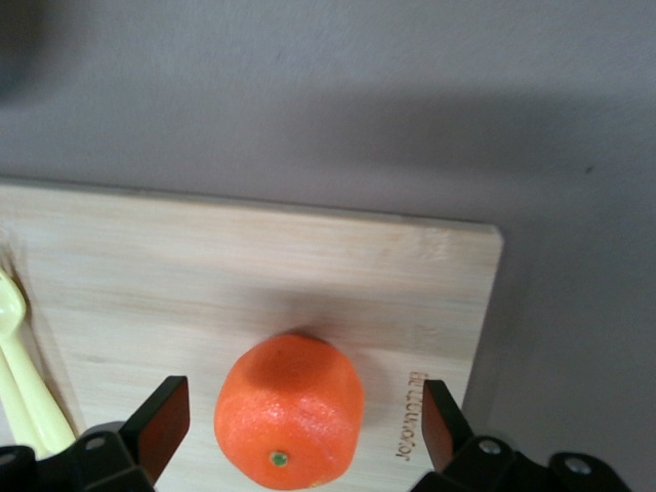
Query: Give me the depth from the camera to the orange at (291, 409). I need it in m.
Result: Close to 0.173 meters.
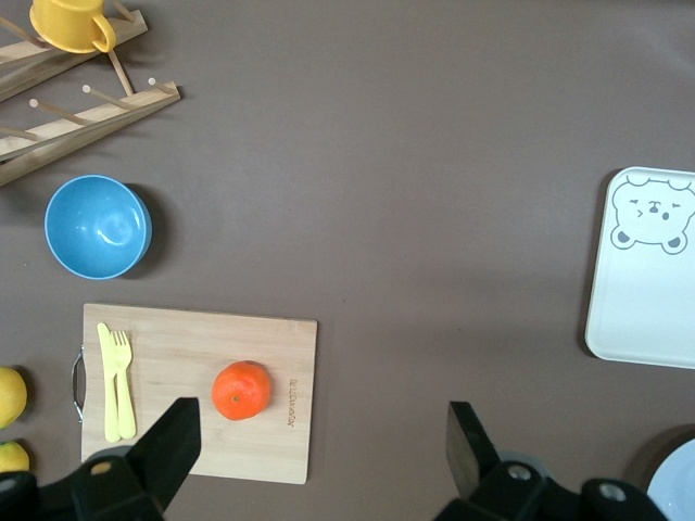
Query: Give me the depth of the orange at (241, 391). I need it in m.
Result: Close to 0.535 meters.
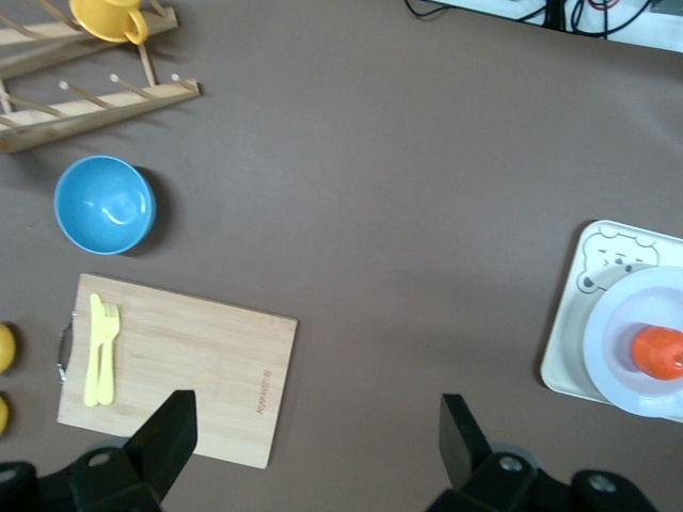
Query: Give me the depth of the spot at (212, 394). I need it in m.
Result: Close to 0.623 meters.
